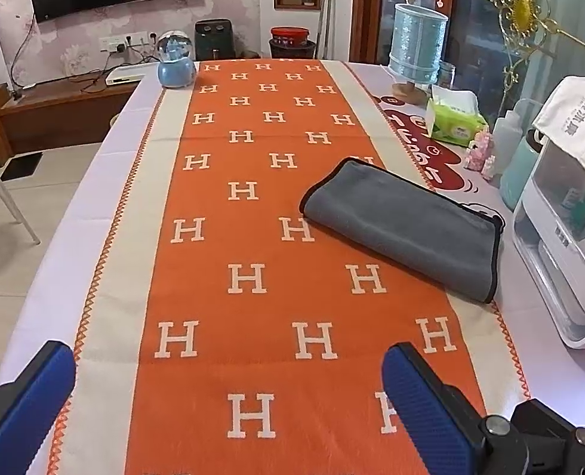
Hey, which is nearer the camera, the point at (366, 217) or the point at (283, 290)? The point at (283, 290), I think.
Is it the point at (462, 444) or the point at (245, 246) that's closer to the camera? The point at (462, 444) sits closer.
If you stretched a string from the point at (203, 364) straight to the point at (462, 444), how long would it be? No need to be exact. Best guess: 0.33 m.
Camera-wise, the point at (142, 172) or the point at (203, 364), which is closer? Pretty sure it's the point at (203, 364).
What is the distance between the camera and the point at (156, 399)? No need to be exact. Estimated at 0.32 m.
Length of the straight line joining the point at (156, 399) and the point at (283, 290)? No need to be exact. I get 0.19 m.
